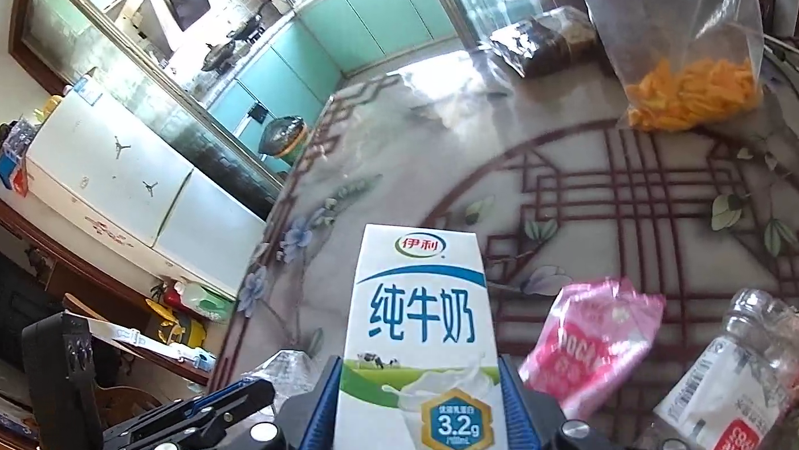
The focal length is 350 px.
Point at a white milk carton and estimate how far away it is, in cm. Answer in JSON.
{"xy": [420, 356], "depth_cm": 10.9}
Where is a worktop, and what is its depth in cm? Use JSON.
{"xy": [594, 191], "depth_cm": 25.0}
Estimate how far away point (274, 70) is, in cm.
190.1
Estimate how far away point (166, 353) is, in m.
0.654
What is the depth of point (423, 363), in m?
0.108
